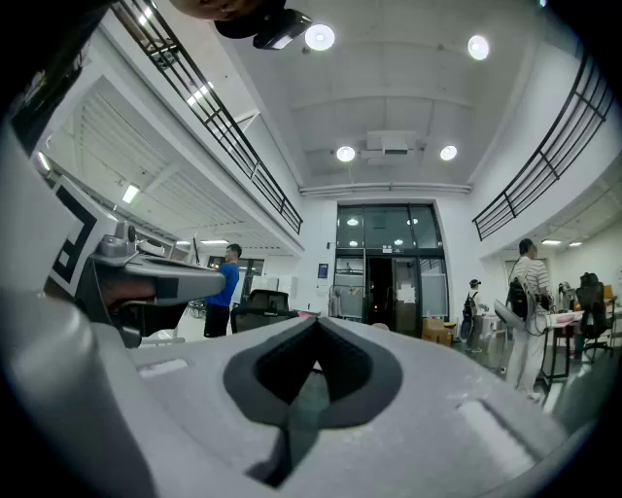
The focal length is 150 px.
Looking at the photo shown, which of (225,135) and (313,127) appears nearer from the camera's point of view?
(225,135)

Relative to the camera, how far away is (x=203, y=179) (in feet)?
5.251

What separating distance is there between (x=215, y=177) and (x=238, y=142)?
1.213 m

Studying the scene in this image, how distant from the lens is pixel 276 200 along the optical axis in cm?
357.7

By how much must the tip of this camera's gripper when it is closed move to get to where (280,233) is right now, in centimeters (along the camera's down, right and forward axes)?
(-30.9, -83.8, 325.4)

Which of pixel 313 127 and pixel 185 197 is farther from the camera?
pixel 313 127

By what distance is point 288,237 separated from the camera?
12.211ft

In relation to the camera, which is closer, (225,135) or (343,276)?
(225,135)

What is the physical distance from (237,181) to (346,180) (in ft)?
13.852

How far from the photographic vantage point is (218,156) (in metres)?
1.614

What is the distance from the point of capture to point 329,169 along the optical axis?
206.82 inches

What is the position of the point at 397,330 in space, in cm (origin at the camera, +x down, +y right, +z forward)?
(243.0, 231.5, 350.6)

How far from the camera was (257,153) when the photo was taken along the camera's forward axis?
8.834 ft

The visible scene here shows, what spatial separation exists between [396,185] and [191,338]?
23.425 ft

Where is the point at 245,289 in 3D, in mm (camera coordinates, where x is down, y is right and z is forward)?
(1642, -2617, 4957)

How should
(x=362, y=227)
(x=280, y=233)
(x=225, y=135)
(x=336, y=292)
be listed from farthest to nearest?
(x=362, y=227), (x=336, y=292), (x=280, y=233), (x=225, y=135)

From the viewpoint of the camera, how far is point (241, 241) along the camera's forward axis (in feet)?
14.906

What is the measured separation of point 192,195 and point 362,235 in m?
4.703

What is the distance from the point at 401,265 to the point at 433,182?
3313 mm

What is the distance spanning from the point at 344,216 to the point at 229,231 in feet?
12.249

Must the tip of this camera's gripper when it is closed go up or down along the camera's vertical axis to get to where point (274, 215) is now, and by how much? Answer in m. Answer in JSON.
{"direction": "up", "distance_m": 0.674}

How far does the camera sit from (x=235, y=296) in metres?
4.930

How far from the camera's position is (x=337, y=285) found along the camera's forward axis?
13.712 feet

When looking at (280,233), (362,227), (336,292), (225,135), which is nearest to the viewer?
(225,135)

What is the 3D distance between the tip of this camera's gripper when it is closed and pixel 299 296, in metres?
4.399

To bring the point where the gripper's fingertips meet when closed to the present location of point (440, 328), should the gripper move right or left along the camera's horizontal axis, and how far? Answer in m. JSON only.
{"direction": "right", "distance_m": 3.053}

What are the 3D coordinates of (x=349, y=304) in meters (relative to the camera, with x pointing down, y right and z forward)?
(1.774, 0.970, 4.082)
